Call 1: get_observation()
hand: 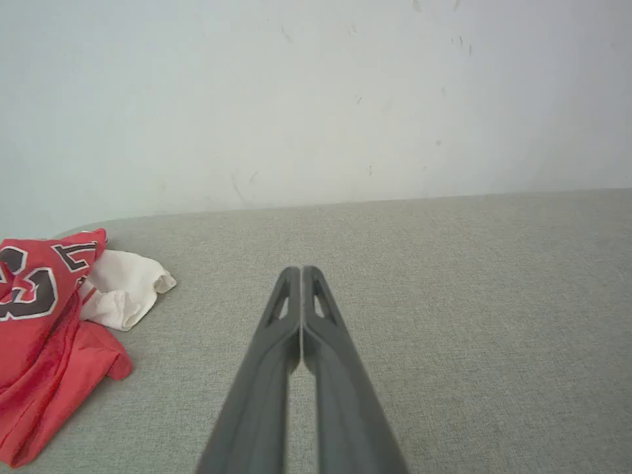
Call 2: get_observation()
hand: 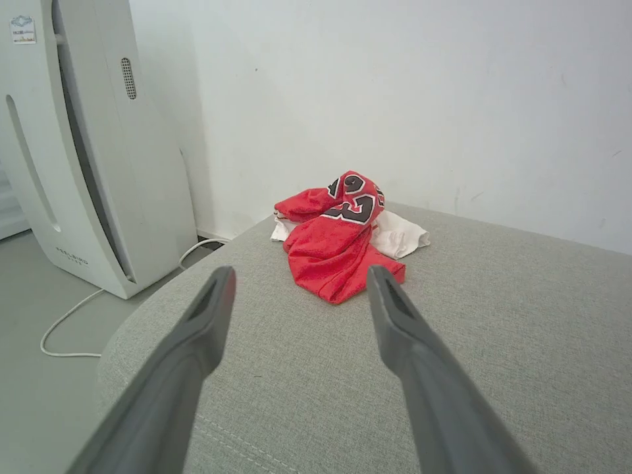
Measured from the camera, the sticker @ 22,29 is 0.606 m away.
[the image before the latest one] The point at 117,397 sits 0.238 m from the camera.
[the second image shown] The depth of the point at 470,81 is 0.619 m.
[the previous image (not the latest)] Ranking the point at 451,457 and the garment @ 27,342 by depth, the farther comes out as the garment @ 27,342.
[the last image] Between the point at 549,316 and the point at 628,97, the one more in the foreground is the point at 549,316.
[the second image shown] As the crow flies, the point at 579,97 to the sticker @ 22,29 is 1.041 m.
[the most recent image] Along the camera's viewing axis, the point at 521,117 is 0.602 m out.
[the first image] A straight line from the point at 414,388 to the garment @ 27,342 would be 0.300 m long.
